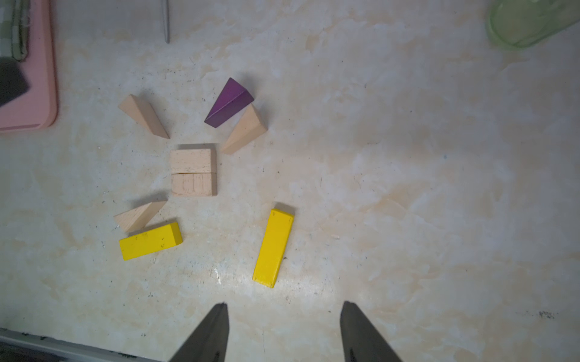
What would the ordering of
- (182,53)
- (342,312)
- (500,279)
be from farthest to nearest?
(182,53) → (500,279) → (342,312)

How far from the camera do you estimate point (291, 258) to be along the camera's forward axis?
0.861ft

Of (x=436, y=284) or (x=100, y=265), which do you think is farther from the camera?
(x=100, y=265)

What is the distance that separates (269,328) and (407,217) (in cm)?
22.1

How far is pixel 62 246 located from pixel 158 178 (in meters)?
0.209

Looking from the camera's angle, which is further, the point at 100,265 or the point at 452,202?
the point at 100,265

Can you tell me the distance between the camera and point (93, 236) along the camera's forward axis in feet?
1.043

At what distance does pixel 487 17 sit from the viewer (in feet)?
0.705

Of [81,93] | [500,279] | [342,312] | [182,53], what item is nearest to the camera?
[342,312]

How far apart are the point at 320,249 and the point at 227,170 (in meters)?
0.155

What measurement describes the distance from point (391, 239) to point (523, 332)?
0.536ft

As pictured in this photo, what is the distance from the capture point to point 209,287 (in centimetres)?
28.5

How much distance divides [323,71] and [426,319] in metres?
0.301

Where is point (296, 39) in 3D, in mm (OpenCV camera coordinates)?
(12, -169, 250)

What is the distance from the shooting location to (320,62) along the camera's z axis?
0.246m

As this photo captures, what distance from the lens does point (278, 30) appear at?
25.4cm

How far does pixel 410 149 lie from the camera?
9.18 inches

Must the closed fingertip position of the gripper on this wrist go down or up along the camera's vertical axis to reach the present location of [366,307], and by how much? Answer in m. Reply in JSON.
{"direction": "down", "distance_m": 0.088}

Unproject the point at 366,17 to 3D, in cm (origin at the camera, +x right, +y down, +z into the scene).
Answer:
(9.4, -18.3, 23.5)

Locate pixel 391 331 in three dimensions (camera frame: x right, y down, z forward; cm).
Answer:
(12.7, 16.3, 24.6)

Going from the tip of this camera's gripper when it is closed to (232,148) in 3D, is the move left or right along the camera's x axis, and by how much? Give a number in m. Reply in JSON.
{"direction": "left", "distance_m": 0.069}

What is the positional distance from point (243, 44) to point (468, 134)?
0.283 metres

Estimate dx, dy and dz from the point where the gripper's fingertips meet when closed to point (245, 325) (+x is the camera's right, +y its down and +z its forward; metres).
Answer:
(-0.056, 0.127, 0.183)

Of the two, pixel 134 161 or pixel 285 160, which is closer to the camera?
pixel 285 160

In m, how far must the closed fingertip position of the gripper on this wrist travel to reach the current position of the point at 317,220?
0.164

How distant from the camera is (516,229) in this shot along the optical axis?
0.716 feet

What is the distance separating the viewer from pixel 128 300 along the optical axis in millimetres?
311
